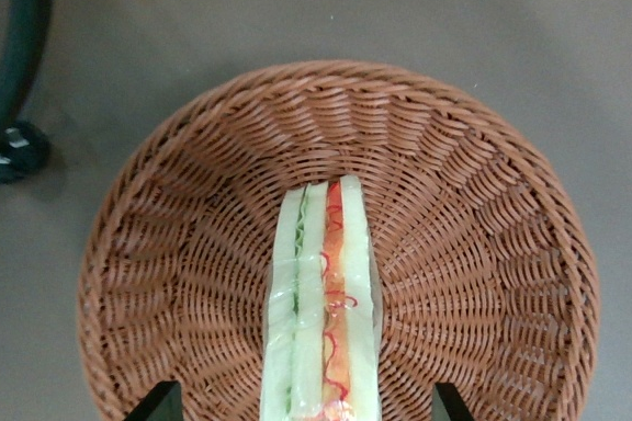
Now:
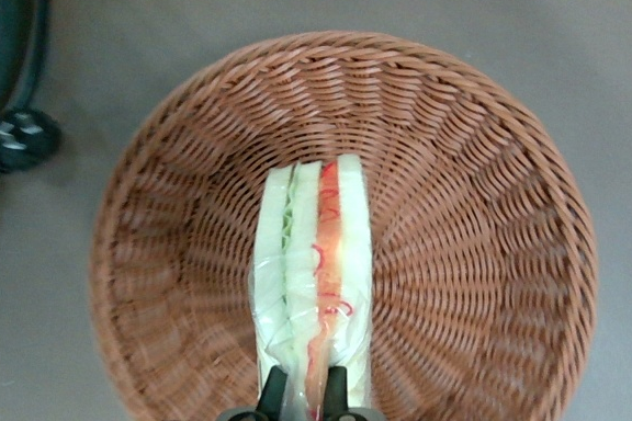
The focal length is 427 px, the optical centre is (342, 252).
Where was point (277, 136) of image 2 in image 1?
[278, 160]
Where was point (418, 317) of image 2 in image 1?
[417, 349]
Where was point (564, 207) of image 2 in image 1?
[569, 250]
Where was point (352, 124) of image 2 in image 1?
[356, 151]
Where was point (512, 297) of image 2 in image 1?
[511, 331]
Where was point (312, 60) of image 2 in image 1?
[319, 89]
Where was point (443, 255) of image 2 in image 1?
[444, 288]
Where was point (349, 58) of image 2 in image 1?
[358, 89]
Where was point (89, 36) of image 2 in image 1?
[83, 47]
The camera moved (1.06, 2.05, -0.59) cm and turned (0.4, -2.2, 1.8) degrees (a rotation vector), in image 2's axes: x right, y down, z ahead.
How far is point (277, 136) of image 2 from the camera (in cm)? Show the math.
Same point in image 1: (278, 160)
Lens distortion: small
Without the rotation = (278, 160) rotated by (-0.4, 2.2, -1.8) degrees = (292, 165)
Disparity in y = 165 - 136 = 29 px
Pixels from centre = 165 - 252 = -87 px
Depth = (focal length * move down - pixels from centre * move ahead) / disparity = (427 * 2.05 - (-87) * (-0.59)) / 29 = (875.35 - 51.33) / 29 = 824.02 / 29 = 28.4 cm
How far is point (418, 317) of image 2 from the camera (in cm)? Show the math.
Same point in image 1: (417, 349)
Lens distortion: small
Without the rotation = (417, 349) rotated by (-0.4, 2.2, -1.8) degrees = (437, 350)
Disparity in y = 350 - 317 = 33 px
Pixels from centre = 350 - 252 = 98 px
Depth = (focal length * move down - pixels from centre * move ahead) / disparity = (427 * 2.05 - 98 * (-0.59)) / 33 = (875.35 - (-57.82)) / 33 = 933.17 / 33 = 28.3 cm
